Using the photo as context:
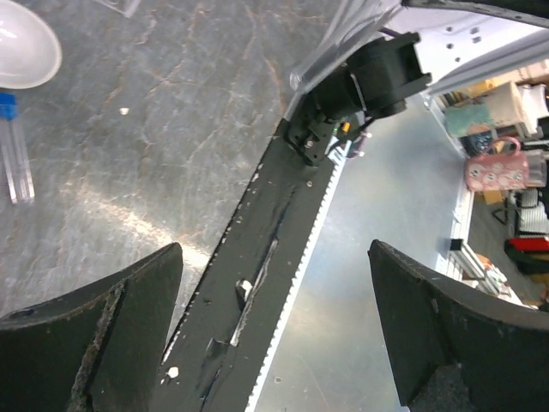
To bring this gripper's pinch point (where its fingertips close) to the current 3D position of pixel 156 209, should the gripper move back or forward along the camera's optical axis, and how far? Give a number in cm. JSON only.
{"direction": "forward", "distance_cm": 17.4}

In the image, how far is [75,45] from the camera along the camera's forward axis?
0.951 ft

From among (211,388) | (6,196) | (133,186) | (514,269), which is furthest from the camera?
(514,269)

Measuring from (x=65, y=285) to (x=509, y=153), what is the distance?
35.51 inches

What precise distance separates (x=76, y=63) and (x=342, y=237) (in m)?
0.381

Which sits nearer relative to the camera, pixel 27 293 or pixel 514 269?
pixel 27 293

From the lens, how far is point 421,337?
0.310ft

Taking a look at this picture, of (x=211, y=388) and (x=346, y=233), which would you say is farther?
(x=346, y=233)

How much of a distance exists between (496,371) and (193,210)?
1.034 ft

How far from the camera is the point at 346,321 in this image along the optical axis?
0.487 m

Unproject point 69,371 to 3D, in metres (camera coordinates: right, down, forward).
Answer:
(-0.044, 0.034, 0.069)

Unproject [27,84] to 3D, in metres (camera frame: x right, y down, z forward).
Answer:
(-0.187, -0.091, 0.246)

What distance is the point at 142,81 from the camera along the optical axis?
1.069 ft

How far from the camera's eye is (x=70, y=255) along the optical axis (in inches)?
10.74

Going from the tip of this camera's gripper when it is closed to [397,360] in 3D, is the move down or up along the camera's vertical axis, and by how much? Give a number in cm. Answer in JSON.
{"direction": "down", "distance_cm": 3.3}

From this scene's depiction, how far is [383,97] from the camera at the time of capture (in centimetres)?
38.7

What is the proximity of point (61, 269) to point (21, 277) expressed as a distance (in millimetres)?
26

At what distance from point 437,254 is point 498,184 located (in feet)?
0.873

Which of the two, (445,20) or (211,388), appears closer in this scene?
(211,388)

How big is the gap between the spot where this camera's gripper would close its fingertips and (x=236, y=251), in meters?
0.234

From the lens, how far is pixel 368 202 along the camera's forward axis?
1.810 feet

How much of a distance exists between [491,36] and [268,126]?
0.889 feet

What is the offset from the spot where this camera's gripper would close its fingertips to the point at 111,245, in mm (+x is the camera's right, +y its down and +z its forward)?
(-146, 15, 144)

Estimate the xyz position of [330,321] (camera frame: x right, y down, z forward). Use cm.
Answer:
(7.1, 15.8, 46.5)

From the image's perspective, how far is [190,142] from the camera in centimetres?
35.4

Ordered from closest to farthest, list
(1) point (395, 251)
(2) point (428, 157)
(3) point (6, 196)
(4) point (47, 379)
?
(4) point (47, 379) → (1) point (395, 251) → (3) point (6, 196) → (2) point (428, 157)

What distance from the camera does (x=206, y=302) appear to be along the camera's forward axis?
1.138ft
